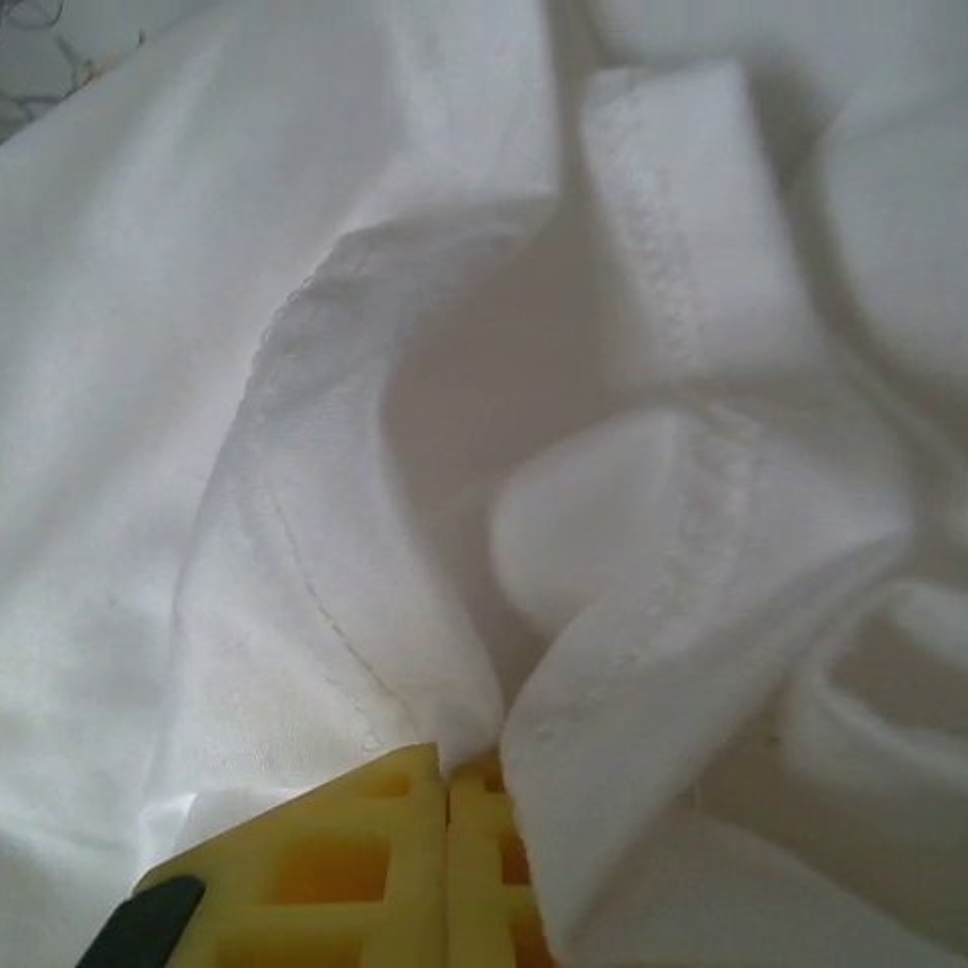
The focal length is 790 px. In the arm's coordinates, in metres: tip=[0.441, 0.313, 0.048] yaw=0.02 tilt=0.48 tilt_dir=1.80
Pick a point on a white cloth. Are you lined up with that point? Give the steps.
White cloth: at (364, 388)
Where the gripper would land: (456, 743)
Gap right in the picture ≈ -0.010 m
Gap up in the picture ≈ 0.047 m
Picture right, in the arm's axes = (cos(yaw), sin(yaw)) = (cos(0.02), sin(0.02)) = (1.000, 0.020)
Picture up, in the arm's axes = (-sin(yaw), cos(yaw)) = (-0.020, 1.000)
Move = gap right * picture right + gap up * picture up = -0.010 * (1.000, 0.020) + 0.047 * (-0.020, 1.000) = (-0.011, 0.047) m
Target = tip + move = (0.441, 0.313) + (-0.011, 0.047) = (0.430, 0.360) m
Length of the move = sqrt((-0.011)^2 + 0.047^2) = 0.048 m
Lined up (within 0.02 m)? 0.048 >= 0.02, so no
